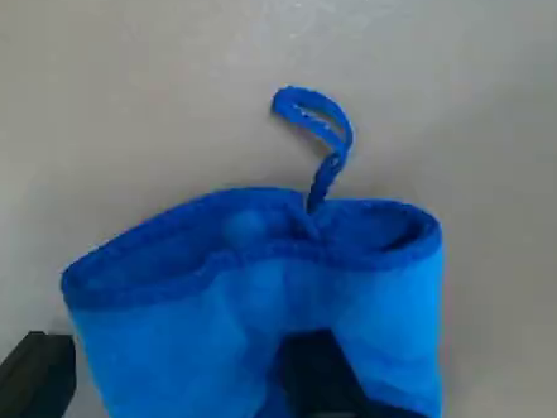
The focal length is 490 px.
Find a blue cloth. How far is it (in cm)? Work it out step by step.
Pixel: (186, 306)
Edges: (93, 373), (436, 222)
Size in the image = sqrt((436 - 93)^2 + (373 - 222)^2) = 375 px
Actual size ≈ 10.2 cm
Depth = focal length * actual size / size in the image = 490 * 10.2 / 375 = 13.3 cm
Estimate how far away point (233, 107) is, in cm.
15.7
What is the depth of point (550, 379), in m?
0.16
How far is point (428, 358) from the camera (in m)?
0.14
